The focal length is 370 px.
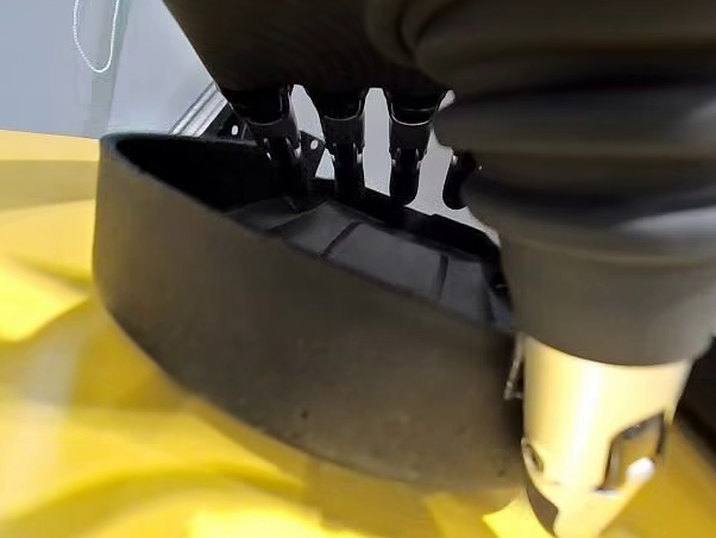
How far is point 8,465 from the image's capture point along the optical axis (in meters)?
0.066

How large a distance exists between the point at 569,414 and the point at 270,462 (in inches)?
2.52

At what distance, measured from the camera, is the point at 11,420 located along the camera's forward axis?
7.4 cm

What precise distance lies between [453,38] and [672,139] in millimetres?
30

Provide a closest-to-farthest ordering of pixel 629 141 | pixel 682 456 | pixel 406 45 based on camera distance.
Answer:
pixel 629 141 → pixel 406 45 → pixel 682 456

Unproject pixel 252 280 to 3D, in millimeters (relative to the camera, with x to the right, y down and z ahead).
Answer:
(-22, 3, 80)

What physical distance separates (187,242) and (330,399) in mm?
47

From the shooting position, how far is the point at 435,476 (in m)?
0.084

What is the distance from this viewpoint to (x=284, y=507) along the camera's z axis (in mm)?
76

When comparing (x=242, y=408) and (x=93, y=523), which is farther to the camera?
(x=242, y=408)

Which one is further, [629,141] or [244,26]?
[244,26]

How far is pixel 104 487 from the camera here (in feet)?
0.226

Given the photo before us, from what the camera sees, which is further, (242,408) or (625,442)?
(242,408)

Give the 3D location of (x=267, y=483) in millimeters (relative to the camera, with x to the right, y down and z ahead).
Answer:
(-20, 48, 80)

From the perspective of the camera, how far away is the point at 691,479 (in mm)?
154

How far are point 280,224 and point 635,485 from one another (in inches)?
6.04

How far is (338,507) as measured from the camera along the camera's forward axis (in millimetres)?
80

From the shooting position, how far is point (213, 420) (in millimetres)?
90

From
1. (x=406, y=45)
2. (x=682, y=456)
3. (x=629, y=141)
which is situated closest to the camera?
(x=629, y=141)

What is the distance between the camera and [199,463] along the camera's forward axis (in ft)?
0.259

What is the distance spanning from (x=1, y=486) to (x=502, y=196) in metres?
0.099

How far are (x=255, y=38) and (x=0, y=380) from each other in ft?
0.303

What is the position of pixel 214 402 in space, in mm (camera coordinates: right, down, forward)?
(-35, 33, 90)
